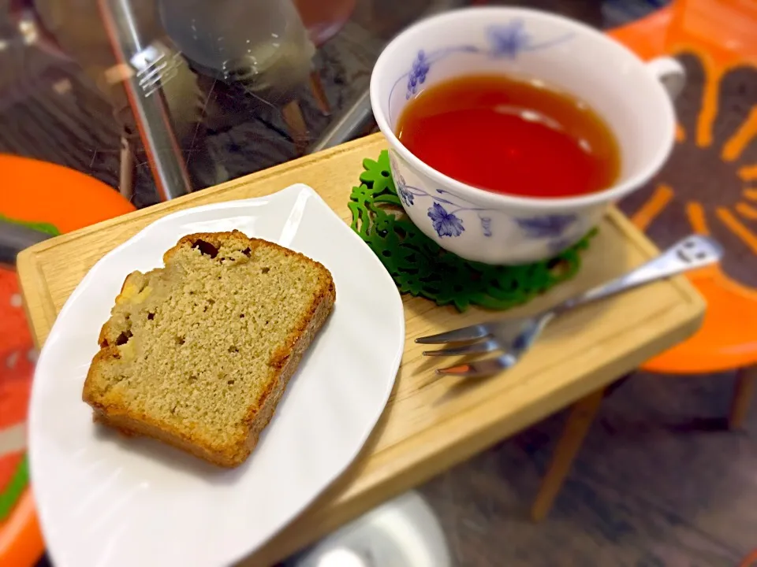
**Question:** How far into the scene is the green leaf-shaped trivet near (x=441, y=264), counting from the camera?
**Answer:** 30.6 cm.

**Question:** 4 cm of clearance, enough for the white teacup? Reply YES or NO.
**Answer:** NO.

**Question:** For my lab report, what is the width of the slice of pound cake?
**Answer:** 8.1 cm.

